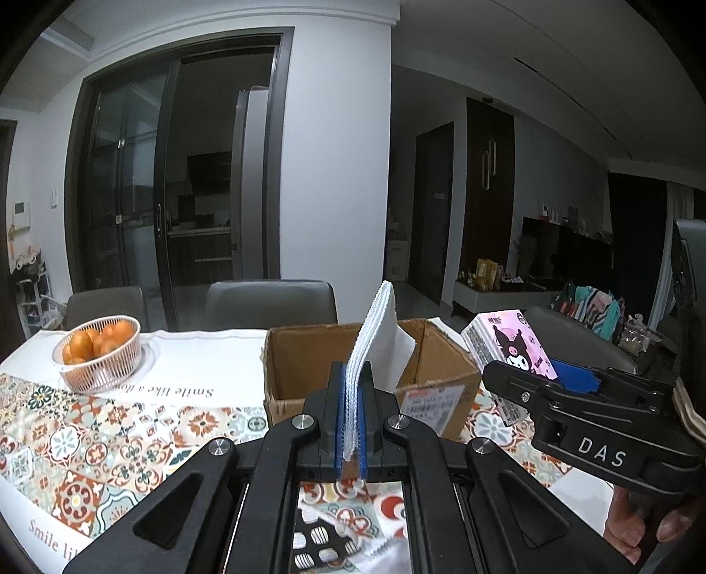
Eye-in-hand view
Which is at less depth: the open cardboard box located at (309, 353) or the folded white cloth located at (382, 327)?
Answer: The folded white cloth.
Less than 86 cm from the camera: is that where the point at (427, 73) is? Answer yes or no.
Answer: No.
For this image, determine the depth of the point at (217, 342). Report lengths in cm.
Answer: About 59.5 cm.
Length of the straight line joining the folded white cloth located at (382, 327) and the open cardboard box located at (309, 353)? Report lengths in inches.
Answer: About 9.7 in.
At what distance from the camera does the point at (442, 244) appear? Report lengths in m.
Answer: About 2.911 m.
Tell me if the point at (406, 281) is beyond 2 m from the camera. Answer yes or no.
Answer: Yes.
